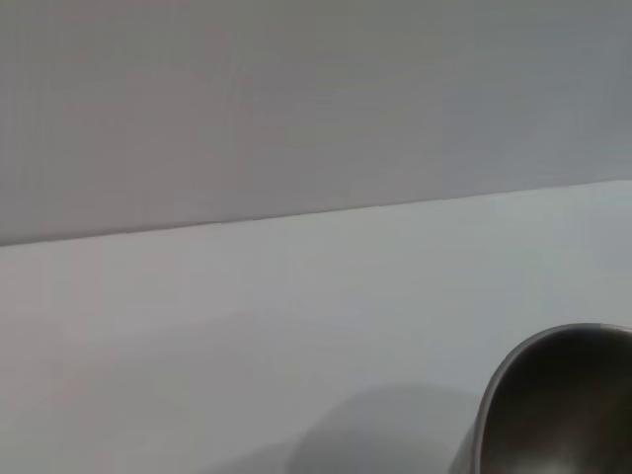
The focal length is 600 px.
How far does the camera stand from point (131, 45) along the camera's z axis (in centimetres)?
28.6

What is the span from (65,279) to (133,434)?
108mm

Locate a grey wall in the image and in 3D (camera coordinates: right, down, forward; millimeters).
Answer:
(296, 99), at (-7, -83, 356)

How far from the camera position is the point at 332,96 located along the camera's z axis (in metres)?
0.37

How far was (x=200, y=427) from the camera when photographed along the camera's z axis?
0.32m

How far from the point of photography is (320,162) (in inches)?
16.18

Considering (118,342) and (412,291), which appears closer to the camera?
(118,342)

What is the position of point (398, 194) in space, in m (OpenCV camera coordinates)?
(0.071, -0.037, 0.482)

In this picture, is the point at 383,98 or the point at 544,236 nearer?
the point at 383,98

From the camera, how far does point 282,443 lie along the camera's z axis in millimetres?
319

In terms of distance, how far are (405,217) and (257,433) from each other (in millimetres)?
233

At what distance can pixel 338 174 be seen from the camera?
43.0 centimetres

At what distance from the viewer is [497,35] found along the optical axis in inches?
15.10

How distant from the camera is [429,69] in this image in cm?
38.2

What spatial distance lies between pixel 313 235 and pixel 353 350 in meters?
0.10

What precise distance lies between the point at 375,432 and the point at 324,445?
0.03m

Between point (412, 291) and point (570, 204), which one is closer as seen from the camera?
point (412, 291)

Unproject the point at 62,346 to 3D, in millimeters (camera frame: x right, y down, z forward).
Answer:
(-133, 57, 327)
